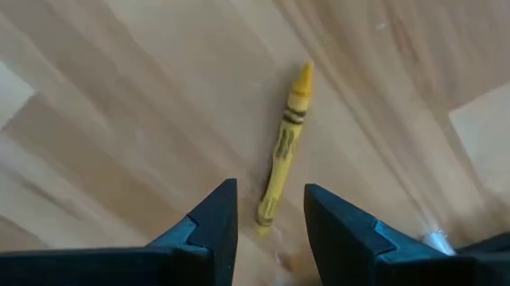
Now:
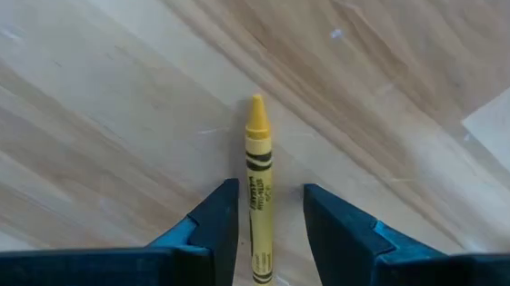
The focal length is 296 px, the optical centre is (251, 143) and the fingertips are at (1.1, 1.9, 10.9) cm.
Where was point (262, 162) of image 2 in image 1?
[296, 117]
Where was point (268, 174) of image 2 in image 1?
[298, 129]
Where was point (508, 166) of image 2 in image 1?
[471, 156]
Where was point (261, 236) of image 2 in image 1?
[276, 184]
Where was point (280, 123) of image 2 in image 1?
[318, 89]
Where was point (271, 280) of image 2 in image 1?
[270, 225]
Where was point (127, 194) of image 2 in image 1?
[166, 130]
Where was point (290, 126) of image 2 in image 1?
[324, 93]
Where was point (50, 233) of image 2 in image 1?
[75, 160]
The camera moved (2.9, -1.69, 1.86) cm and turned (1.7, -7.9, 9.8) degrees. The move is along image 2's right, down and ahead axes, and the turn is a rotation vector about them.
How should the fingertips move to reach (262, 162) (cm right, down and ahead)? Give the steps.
In image 1: (296, 117)
Lens distortion: small
With the camera's turn undone = (296, 117) rotated by (-1.7, 7.9, -9.8) degrees = (334, 114)
Parallax in x = 334 − 262 = 72 px
Pixels from centre = 334 − 251 = 83 px
Depth = (focal length × move right − pixels from centre × move ahead) ÷ parallax = (296 × 2.9 − 83 × 1.86) ÷ 72 = (858.4 − 154.38) ÷ 72 = 704.02 ÷ 72 = 9.8 cm
Right of the camera = (x − centre x) × depth ÷ focal length = (262 − 251) × 9.8 ÷ 296 = 0.4 cm
Down from the camera = (y − centre y) × depth ÷ focal length = (162 − 143) × 9.8 ÷ 296 = 0.6 cm
From the fingertips = (right, down, depth) − fingertips = (0.4, 0.6, 9.8) − (1.1, 1.9, 10.9) = (-0.7, -1.3, -1.1) cm
Between the fingers? maybe
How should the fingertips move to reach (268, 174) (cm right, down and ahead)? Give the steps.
In image 1: (298, 129)
Lens distortion: small
With the camera's turn undone = (298, 129) rotated by (-1.7, 7.9, -9.8) degrees = (338, 126)
Parallax in x = 338 − 268 = 70 px
Pixels from centre = 338 − 251 = 87 px
Depth = (focal length × move right − pixels from centre × move ahead) ÷ parallax = (296 × 2.9 − 87 × 1.86) ÷ 70 = (858.4 − 161.82) ÷ 70 = 696.58 ÷ 70 = 10.0 cm
Right of the camera = (x − centre x) × depth ÷ focal length = (268 − 251) × 10.0 ÷ 296 = 0.6 cm
Down from the camera = (y − centre y) × depth ÷ focal length = (174 − 143) × 10.0 ÷ 296 = 1.0 cm
From the fingertips = (right, down, depth) − fingertips = (0.6, 1.0, 10.0) − (1.1, 1.9, 10.9) = (-0.5, -0.9, -0.9) cm
Between the fingers? maybe
